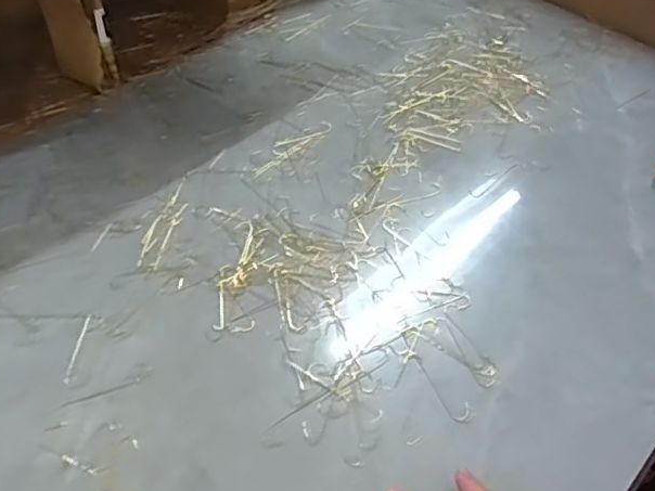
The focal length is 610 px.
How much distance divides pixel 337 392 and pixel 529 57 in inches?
17.78

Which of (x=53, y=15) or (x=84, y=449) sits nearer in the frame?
(x=84, y=449)

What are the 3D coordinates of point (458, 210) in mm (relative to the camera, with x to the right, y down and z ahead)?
(118, -32, 532)

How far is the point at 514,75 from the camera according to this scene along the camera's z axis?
0.645m

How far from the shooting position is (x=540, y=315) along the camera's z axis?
456mm

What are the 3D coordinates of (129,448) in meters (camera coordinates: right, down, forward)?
(-0.123, 0.127, 0.431)

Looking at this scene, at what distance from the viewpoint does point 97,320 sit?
0.496 m

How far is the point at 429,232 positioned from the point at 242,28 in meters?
0.388

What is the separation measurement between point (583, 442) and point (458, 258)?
167mm

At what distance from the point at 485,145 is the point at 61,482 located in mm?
429

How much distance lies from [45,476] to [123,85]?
41.0 centimetres

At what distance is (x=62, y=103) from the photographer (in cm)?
67.3

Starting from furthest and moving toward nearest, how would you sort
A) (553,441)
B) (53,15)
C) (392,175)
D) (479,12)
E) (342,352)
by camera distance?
(479,12)
(53,15)
(392,175)
(342,352)
(553,441)

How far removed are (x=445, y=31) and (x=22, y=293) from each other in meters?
0.511

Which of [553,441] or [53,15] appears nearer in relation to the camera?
[553,441]

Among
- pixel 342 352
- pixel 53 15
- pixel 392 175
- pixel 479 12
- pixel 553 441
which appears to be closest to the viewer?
pixel 553 441

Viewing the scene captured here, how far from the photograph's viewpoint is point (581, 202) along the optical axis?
0.520 meters

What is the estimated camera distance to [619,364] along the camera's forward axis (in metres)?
0.429

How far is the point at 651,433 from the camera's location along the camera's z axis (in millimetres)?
395

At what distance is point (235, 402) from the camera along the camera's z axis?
0.441 meters

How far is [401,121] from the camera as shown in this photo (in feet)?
1.996

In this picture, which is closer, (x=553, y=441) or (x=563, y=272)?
(x=553, y=441)

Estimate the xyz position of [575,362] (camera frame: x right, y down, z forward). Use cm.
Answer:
(18.0, 8.4, 43.2)
